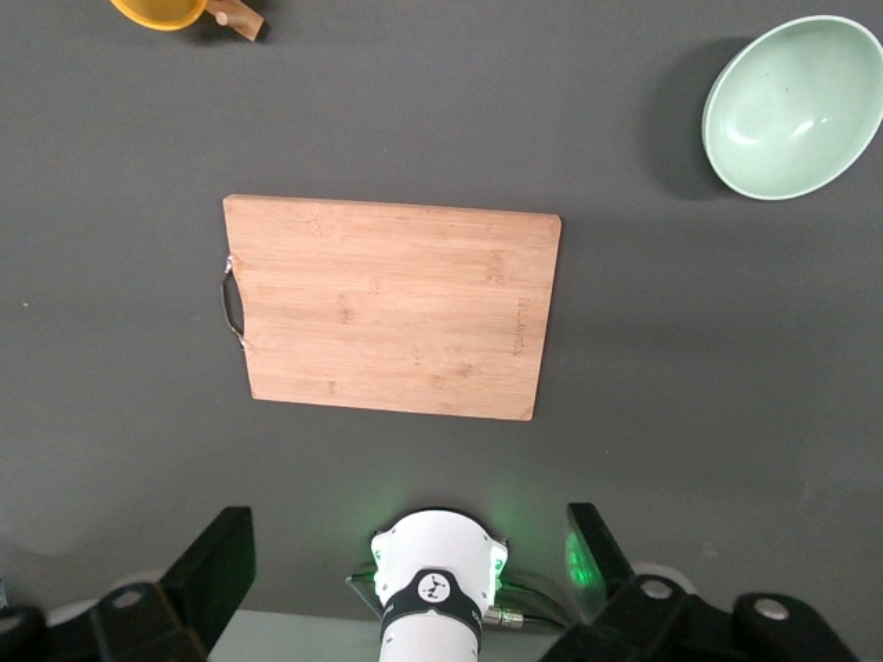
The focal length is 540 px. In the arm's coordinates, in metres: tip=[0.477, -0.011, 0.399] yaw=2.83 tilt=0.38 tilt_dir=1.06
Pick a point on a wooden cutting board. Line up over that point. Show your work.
Wooden cutting board: pixel (381, 306)
Where the gripper would land: (465, 222)
Error right in the image ~ -0.088 m
Error up in the image ~ -0.090 m
Image right, in the arm's axes = (cos(yaw), sin(yaw)) = (cos(2.83), sin(2.83)) = (-0.952, 0.307)
Image up, in the arm's axes = (-sin(yaw), cos(yaw)) = (-0.307, -0.952)
Move = error right * image right + error up * image up = -0.088 * (-0.952, 0.307) + (-0.090) * (-0.307, -0.952) = (0.111, 0.059) m
New position = tip + move = (0.477, -0.011) + (0.111, 0.059) = (0.588, 0.048) m
Length of the move = sqrt(0.111**2 + 0.059**2) = 0.126 m
Lined up before moving (within 0.02 m)? 0.126 >= 0.02, so no
